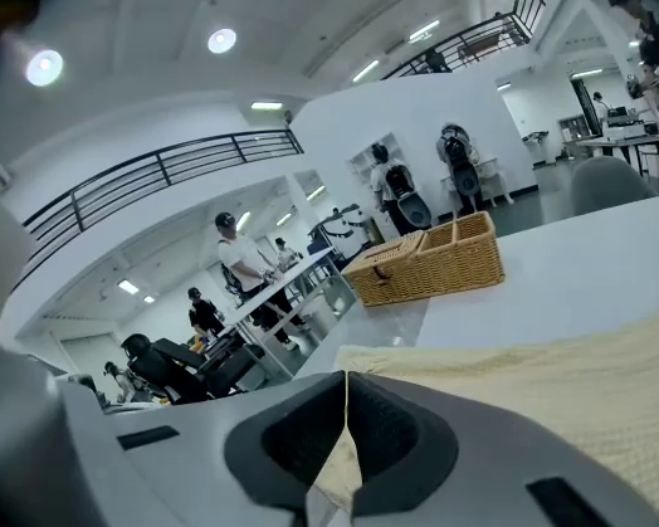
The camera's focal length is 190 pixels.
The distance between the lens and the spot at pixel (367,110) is 305 cm.
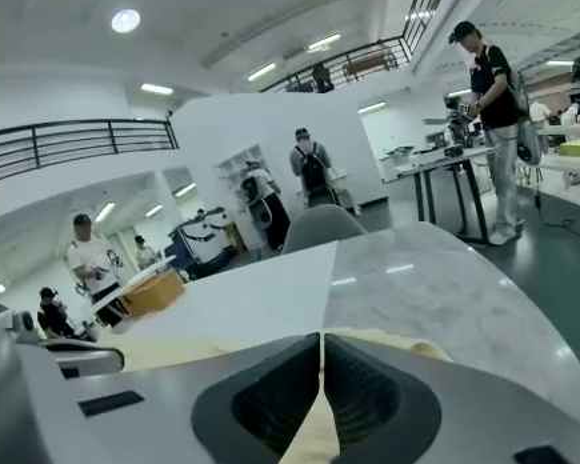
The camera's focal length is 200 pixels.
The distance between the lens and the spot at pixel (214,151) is 418 cm.
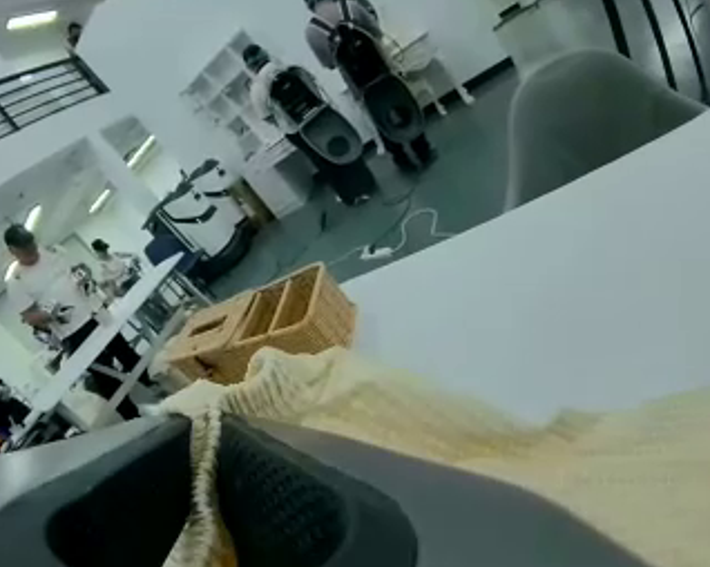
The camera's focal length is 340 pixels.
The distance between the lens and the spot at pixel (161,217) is 304 cm.
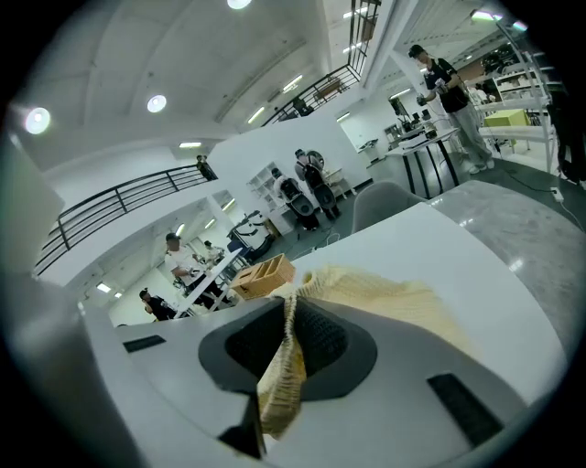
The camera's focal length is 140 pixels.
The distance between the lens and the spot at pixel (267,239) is 400 cm.
